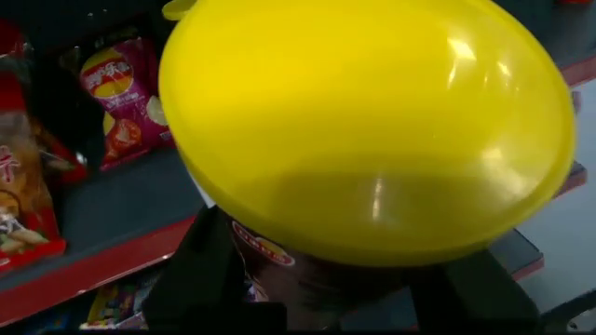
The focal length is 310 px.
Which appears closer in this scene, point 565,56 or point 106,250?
point 106,250

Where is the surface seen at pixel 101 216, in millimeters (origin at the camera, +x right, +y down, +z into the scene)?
(-274, 61, 413)

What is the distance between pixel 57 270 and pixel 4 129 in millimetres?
212

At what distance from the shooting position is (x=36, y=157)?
0.428 metres

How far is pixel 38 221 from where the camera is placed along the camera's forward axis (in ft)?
1.263

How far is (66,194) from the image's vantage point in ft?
1.524

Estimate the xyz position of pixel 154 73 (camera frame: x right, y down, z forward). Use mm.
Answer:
(-235, -158, 484)

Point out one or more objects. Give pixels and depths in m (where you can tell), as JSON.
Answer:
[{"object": "held can", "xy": [373, 121]}, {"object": "magenta bag", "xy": [117, 102], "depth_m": 0.445}]

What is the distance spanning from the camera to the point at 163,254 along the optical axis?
14.90 inches

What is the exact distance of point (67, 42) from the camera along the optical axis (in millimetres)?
472

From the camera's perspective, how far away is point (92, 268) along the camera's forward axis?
0.371 metres

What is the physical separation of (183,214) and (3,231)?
21.4cm

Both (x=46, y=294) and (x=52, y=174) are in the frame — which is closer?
(x=46, y=294)

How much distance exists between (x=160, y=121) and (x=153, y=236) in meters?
0.185

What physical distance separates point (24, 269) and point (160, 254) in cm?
16.8

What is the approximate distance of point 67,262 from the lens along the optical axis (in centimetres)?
36.9

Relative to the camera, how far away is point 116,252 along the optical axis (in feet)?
1.214
